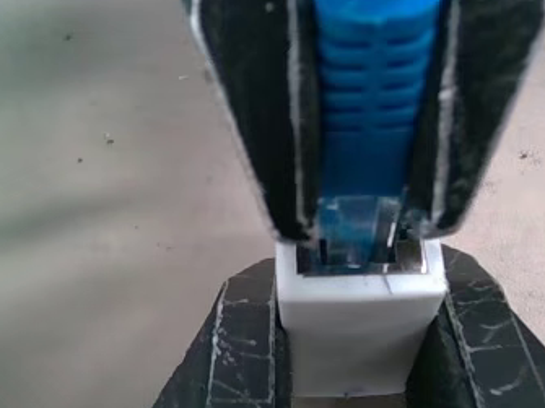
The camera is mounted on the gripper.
Operator: Depth estimate for the coupler, please. Round it. Not visible? Then just say "N/A".
Robot: 7 cm
Operator: From this vantage point, how far off is point (10, 389)? Round it.
Robot: 10 cm
